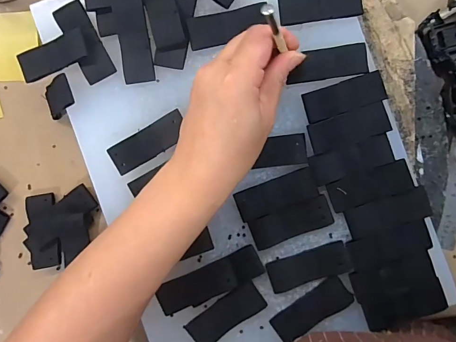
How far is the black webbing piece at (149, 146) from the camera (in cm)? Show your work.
Edges: (111, 160), (182, 118)
Real size ≈ 6.8 cm
Apparent size = sqrt((182 - 111)^2 + (160 - 118)^2) = 82 px
Focal length ≈ 350 px
Distance = focal length * real size / apparent size = 350 * 6.8 / 82 = 29.0 cm
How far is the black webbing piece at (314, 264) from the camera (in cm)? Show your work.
Edges: (269, 279), (348, 254)
Real size ≈ 6.8 cm
Apparent size = sqrt((348 - 269)^2 + (279 - 254)^2) = 83 px
Distance = focal length * real size / apparent size = 350 * 6.8 / 83 = 28.7 cm
